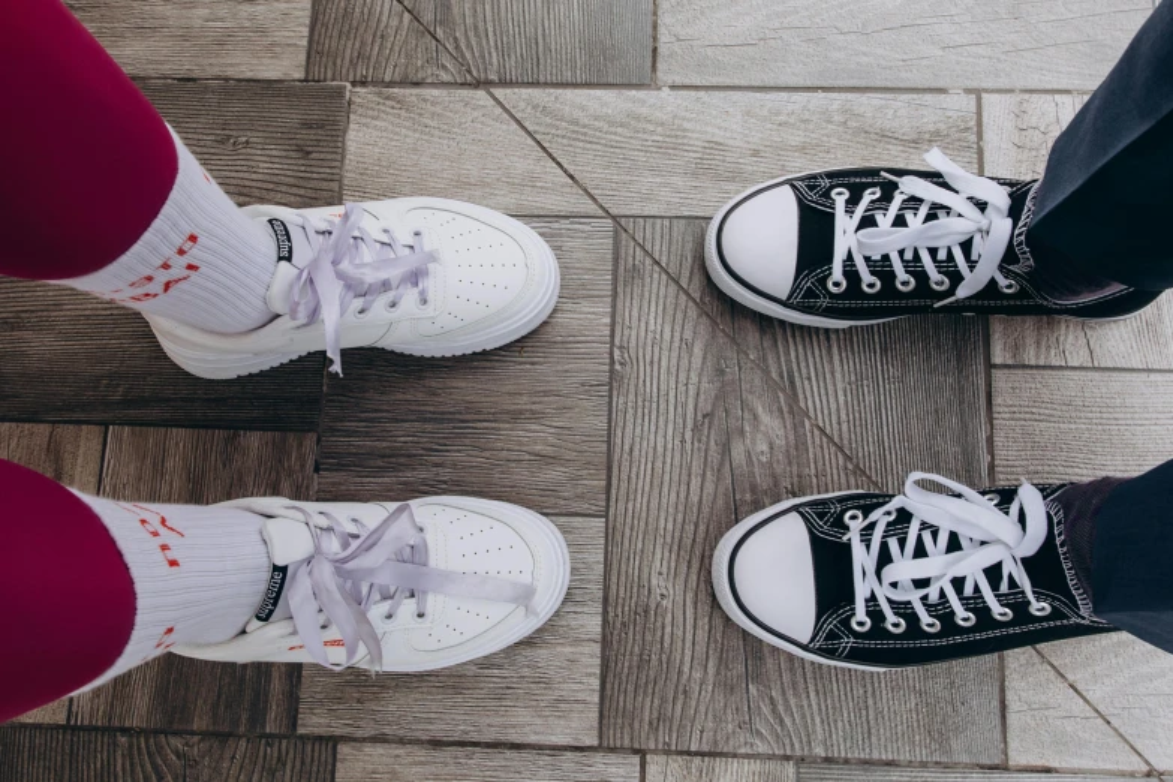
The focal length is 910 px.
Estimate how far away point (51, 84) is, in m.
0.39
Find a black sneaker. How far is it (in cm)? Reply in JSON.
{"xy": [889, 249], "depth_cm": 60.9}
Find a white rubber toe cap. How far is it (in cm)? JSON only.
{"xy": [763, 240], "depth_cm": 61.9}
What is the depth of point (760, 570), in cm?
60.1
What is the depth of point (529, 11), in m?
0.67
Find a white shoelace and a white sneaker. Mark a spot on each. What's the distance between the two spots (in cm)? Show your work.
White shoelace: pixel (373, 582), depth ≈ 56.0 cm
White sneaker: pixel (382, 285), depth ≈ 59.2 cm
Gap across the image ≈ 18.6 cm
Depth gap = 59.2 − 56.0 = 3.2 cm
Straight-line distance = √(gap across the image² + depth gap²) = √(18.6² + 3.2²) = 18.9 cm
